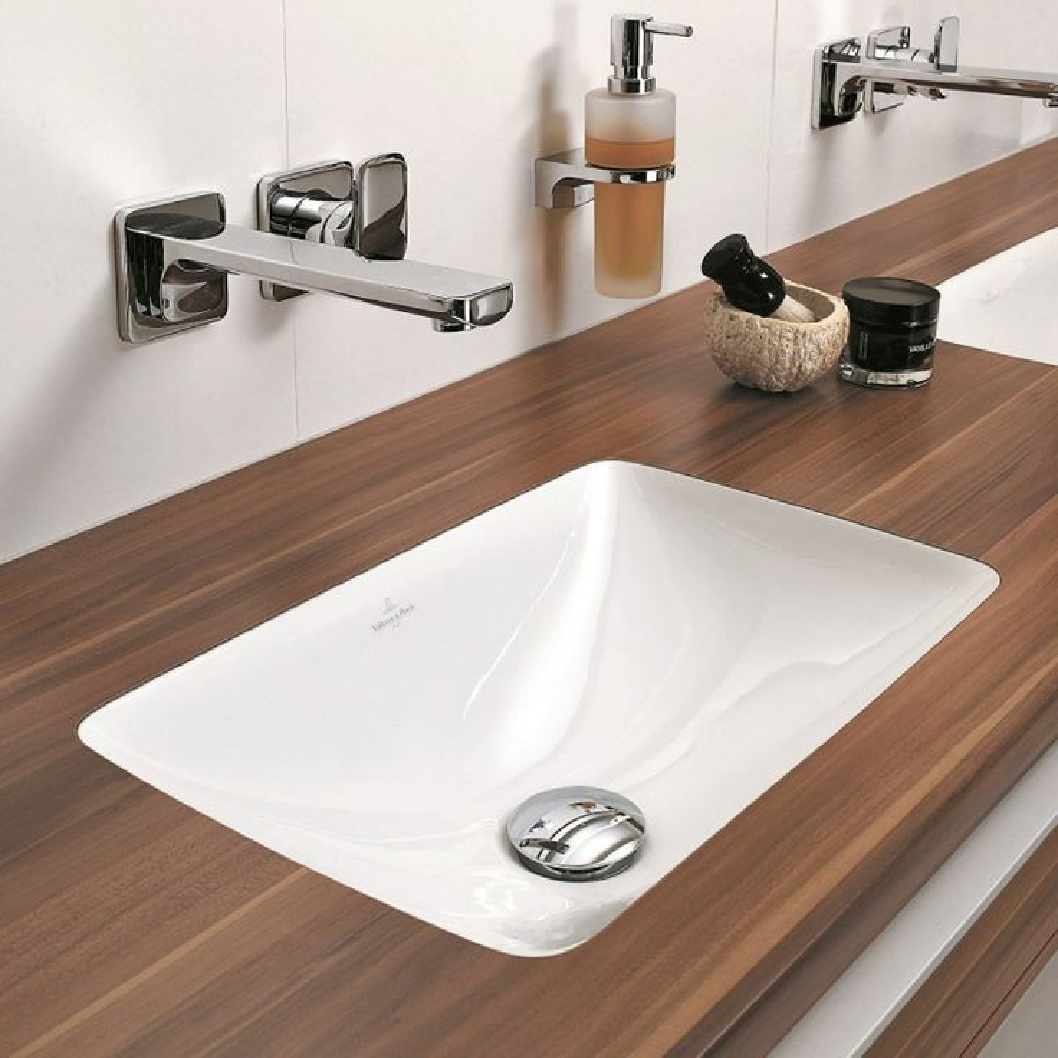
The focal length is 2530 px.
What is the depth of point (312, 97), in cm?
146.1
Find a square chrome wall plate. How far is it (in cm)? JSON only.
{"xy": [160, 278], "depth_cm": 139.4}
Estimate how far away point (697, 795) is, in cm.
134.7
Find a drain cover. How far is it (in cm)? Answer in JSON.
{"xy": [577, 833], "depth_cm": 130.6}
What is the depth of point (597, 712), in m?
1.414
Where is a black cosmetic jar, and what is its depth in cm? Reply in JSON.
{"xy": [890, 332], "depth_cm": 162.1}
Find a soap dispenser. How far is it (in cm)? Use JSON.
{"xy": [630, 147], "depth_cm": 160.4}
